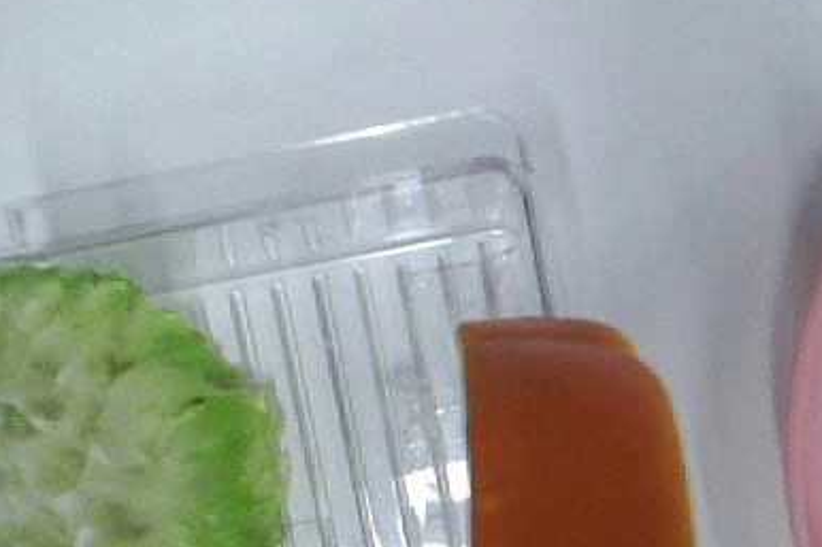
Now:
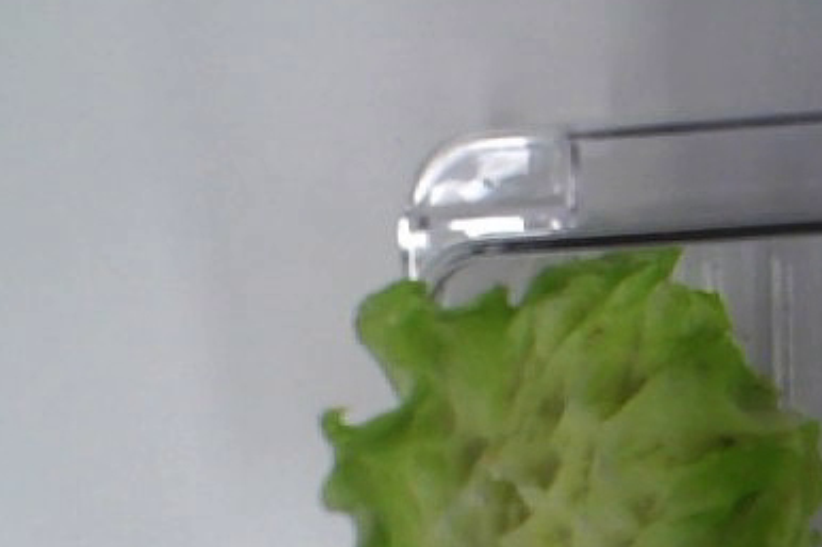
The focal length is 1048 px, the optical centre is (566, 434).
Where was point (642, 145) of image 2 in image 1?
[143, 240]
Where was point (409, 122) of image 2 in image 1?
[5, 242]
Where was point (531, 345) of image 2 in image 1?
[9, 321]
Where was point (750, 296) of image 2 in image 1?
[223, 322]
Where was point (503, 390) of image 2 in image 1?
out of view
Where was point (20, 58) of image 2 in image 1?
out of view
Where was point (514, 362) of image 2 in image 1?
out of view
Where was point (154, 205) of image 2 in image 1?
out of view
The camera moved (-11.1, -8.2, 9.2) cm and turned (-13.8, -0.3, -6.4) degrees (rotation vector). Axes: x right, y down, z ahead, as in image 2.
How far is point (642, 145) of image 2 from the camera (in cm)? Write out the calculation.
Same point in image 1: (143, 240)
Lens distortion: small
Corrected for the turn = (143, 240) rotated by (13.8, 0.3, 6.4) degrees = (155, -89)
Disparity in x = 155 - 642 = -487 px
Pixels from centre = 155 - 566 = -411 px
Depth = (focal length · move right - pixels from centre · move ahead) / disparity = (1048 · (-11.1) - (-411) · 9.2) / (-487) = (-11632.8 - (-3781.2)) / (-487) = -7851.6 / (-487) = 16.1 cm
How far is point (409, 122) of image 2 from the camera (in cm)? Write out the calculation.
Same point in image 1: (5, 242)
Lens distortion: small
Corrected for the turn = (5, 242) rotated by (13.8, 0.3, 6.4) degrees = (6, -104)
Disparity in x = 6 - 409 = -403 px
Pixels from centre = 6 - 566 = -560 px
Depth = (focal length · move right - pixels from centre · move ahead) / disparity = (1048 · (-11.1) - (-560) · 9.2) / (-403) = (-11632.8 - (-5152)) / (-403) = -6480.8 / (-403) = 16.1 cm
